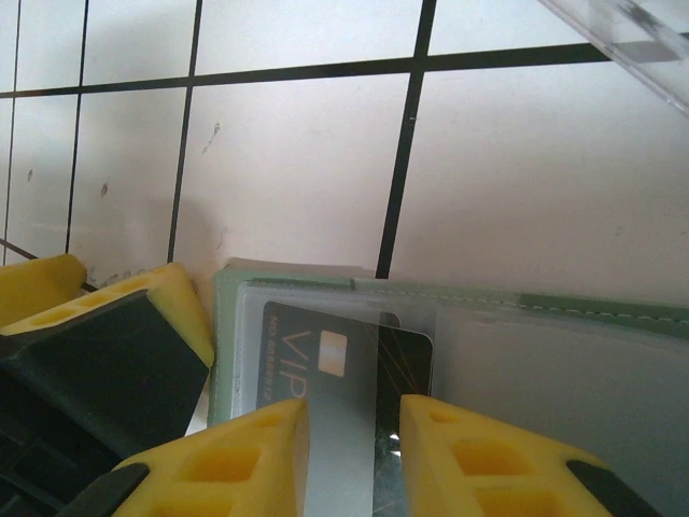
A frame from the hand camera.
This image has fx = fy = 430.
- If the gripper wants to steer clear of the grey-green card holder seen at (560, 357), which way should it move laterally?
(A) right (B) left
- (B)
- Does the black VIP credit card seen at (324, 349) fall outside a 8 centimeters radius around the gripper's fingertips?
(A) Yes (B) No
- (B)
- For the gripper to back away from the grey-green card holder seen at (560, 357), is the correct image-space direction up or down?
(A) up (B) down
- (B)
